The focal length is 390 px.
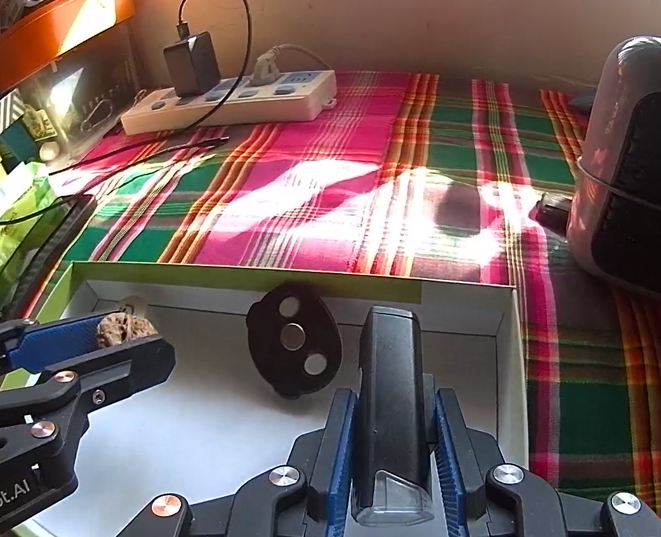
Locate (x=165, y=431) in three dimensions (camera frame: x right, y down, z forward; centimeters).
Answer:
(-7.9, 7.2, 15.8)

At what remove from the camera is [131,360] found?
0.12 metres

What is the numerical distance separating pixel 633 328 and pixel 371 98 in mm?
313

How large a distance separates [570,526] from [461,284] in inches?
4.01

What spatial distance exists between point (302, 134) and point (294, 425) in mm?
246

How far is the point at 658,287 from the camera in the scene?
14.5cm

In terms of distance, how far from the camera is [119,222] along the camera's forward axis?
28.3cm

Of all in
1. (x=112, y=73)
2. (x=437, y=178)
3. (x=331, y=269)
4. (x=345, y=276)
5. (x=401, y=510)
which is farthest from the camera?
(x=112, y=73)

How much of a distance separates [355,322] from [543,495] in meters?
0.12

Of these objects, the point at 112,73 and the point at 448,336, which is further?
the point at 112,73

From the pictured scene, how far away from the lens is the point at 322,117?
0.34 meters

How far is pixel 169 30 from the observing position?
0.47m

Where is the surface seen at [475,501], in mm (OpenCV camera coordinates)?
(28, 47, 65)

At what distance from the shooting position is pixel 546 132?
0.29 meters

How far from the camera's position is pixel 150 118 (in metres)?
0.39

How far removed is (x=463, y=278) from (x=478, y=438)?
11.6cm

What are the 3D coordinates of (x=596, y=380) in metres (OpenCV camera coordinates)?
(0.119, 0.049, 0.141)

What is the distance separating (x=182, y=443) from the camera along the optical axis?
0.15 m

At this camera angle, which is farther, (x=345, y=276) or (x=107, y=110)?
(x=107, y=110)

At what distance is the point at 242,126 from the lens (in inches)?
13.93

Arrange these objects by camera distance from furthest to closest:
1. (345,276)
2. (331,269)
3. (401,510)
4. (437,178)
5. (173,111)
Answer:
(173,111), (437,178), (331,269), (345,276), (401,510)

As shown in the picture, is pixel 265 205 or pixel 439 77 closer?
pixel 265 205

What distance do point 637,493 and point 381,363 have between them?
125 millimetres
